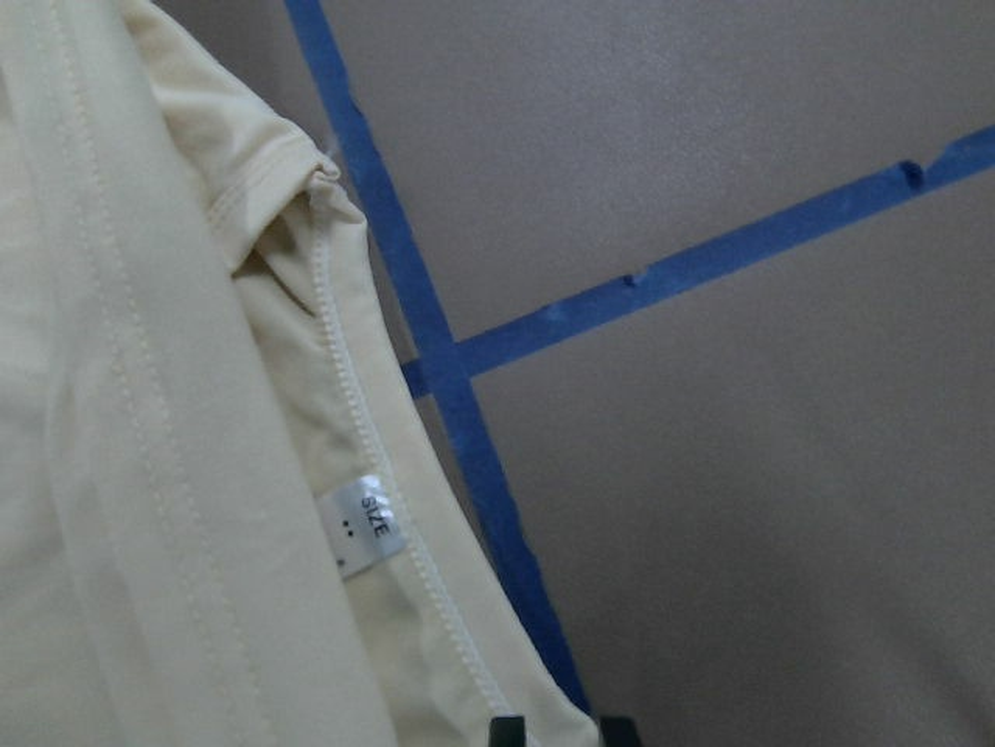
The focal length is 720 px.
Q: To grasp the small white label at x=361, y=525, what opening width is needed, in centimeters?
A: 1.8 cm
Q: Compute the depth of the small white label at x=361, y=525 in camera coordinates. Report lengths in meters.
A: 0.176 m
